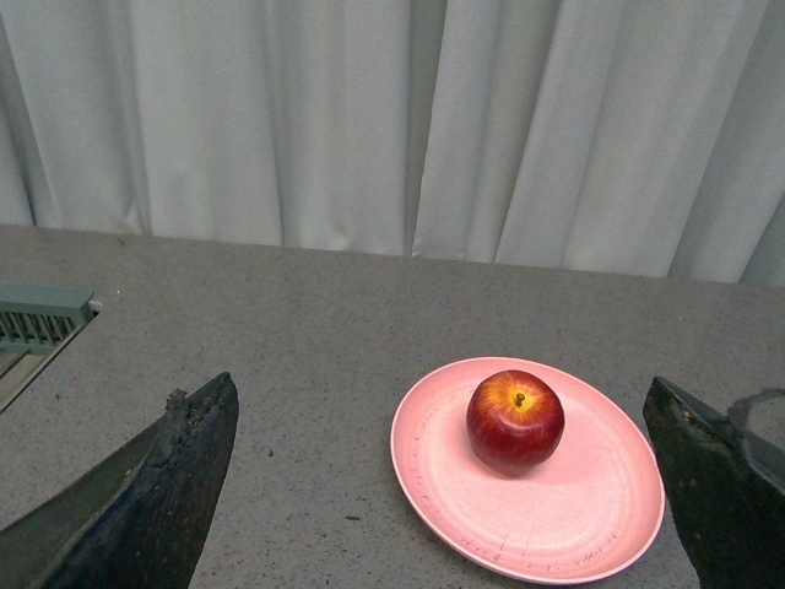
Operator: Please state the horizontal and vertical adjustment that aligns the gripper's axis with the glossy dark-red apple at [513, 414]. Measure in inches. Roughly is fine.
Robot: 3 inches right and 8 inches down
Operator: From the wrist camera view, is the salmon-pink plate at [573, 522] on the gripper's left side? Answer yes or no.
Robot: No
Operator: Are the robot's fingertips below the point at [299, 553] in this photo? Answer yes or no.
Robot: No
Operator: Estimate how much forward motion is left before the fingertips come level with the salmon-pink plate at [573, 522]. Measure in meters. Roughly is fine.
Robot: 0.16 meters
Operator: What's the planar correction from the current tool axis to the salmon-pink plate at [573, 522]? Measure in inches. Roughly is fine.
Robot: 5 inches right and 11 inches down
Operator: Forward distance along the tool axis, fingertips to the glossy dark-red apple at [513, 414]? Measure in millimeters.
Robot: 211 millimeters
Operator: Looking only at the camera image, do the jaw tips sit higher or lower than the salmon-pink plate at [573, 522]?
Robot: Higher
